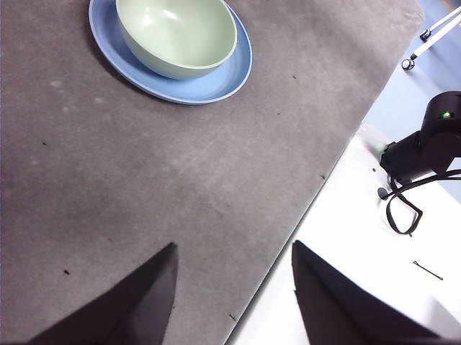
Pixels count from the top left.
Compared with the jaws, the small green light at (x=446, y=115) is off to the right.
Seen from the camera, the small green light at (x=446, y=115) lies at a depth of 16 inches.
